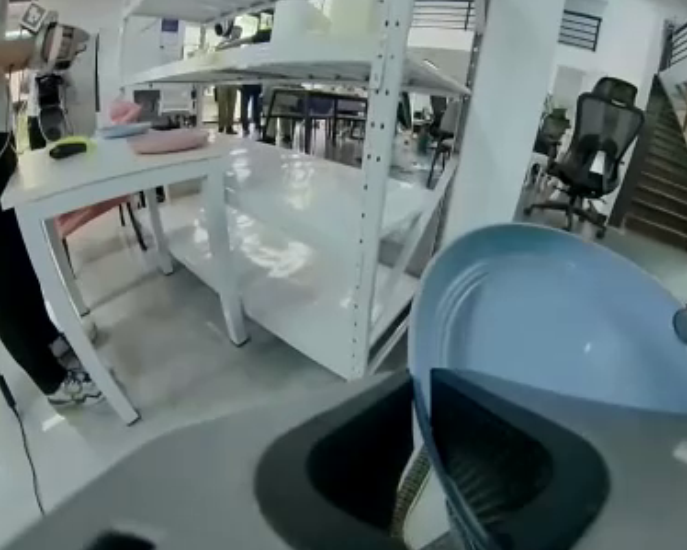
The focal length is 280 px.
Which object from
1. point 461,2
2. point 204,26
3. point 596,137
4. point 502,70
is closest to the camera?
point 502,70

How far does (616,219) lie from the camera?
5.602 ft

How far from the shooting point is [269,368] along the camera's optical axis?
106.3 centimetres

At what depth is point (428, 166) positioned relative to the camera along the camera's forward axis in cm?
298.4

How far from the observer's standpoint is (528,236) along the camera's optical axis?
0.16 m

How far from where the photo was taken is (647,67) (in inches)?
38.61

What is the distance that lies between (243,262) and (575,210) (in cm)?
234.0

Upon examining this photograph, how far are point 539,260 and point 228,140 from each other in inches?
71.34

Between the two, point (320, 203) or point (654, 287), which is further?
point (320, 203)

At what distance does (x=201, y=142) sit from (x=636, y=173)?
10.087 ft

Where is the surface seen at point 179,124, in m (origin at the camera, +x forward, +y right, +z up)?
(3.902, -2.728, 2.254)

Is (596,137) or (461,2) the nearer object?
(596,137)

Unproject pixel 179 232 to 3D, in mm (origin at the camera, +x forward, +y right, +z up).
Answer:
(1580, -974, 222)

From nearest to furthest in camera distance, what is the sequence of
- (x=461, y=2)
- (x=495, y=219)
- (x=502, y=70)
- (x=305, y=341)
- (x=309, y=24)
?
(x=309, y=24) < (x=502, y=70) < (x=495, y=219) < (x=305, y=341) < (x=461, y=2)

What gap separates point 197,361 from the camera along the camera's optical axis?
1.08 meters

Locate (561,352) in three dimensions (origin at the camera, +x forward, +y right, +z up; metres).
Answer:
(0.145, 0.138, -0.056)

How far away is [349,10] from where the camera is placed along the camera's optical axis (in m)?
0.40

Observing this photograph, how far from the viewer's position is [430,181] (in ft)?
8.04

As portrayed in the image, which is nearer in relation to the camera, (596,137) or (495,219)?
(495,219)

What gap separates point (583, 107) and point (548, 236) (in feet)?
6.45

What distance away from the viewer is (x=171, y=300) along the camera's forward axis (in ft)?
4.43

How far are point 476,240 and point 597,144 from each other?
2.07m

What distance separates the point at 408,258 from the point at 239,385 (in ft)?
2.48
